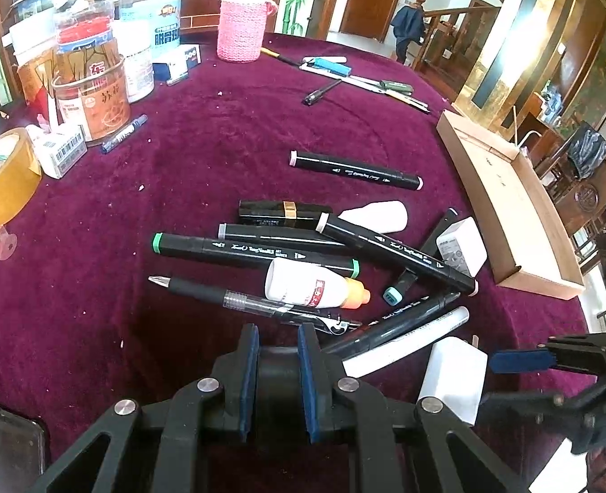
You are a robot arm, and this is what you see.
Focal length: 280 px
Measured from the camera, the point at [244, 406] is 6.9 centimeters away.
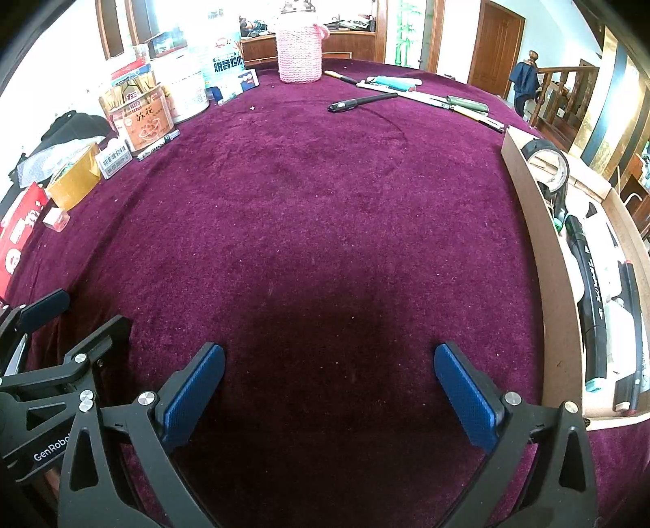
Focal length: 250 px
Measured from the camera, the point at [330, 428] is 9.3 centimeters away.
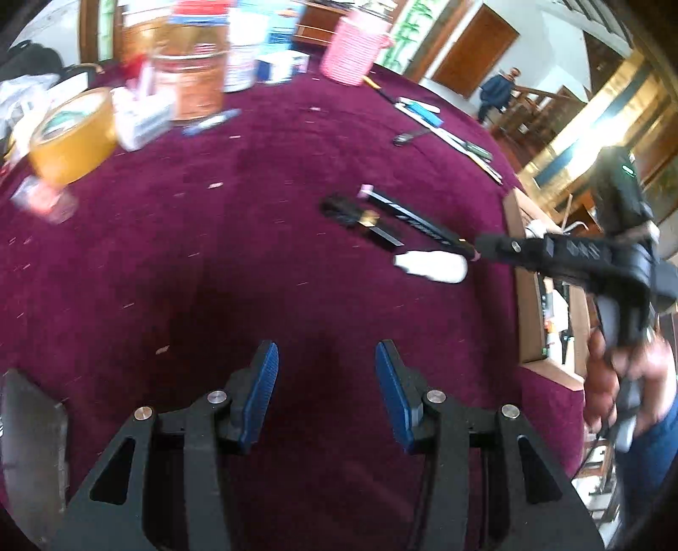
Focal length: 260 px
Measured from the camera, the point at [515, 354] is 22.8 centimeters away.
